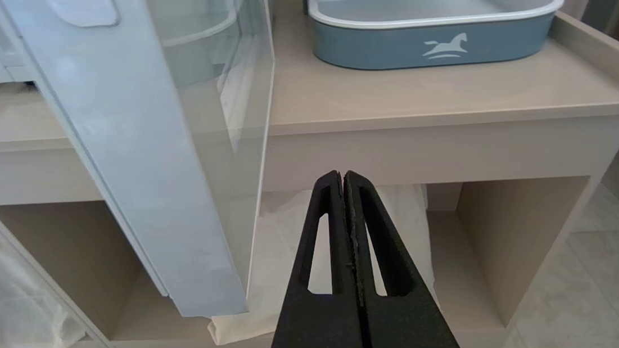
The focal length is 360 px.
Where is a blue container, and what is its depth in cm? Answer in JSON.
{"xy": [376, 34], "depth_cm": 45.9}
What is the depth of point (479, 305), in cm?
76.8
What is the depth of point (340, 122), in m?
0.401
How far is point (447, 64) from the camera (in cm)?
48.1
